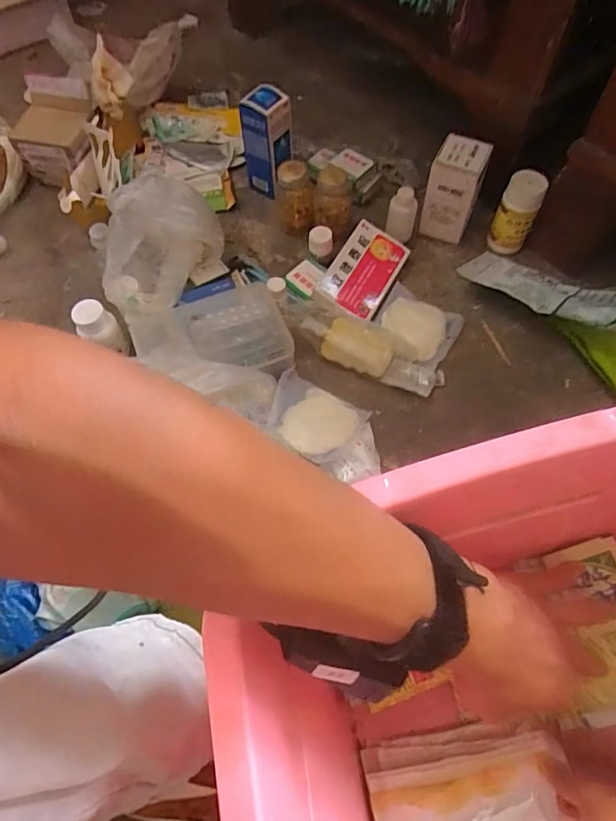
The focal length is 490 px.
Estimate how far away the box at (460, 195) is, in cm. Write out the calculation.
Endpoints: (468, 137), (436, 239)
True span ≈ 14.4 cm
Span in pixels = √((468 − 436)² + (239 − 137)²) = 107 px
Distance = focal length × true span / span in pixels = 490 × 14.4 / 107 = 65.9 cm
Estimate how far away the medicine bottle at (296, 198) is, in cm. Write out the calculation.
Endpoints: (295, 159), (292, 235)
True span ≈ 10.5 cm
Span in pixels = √((295 − 292)² + (235 − 159)²) = 76 px
Distance = focal length × true span / span in pixels = 490 × 10.5 / 76 = 67.7 cm
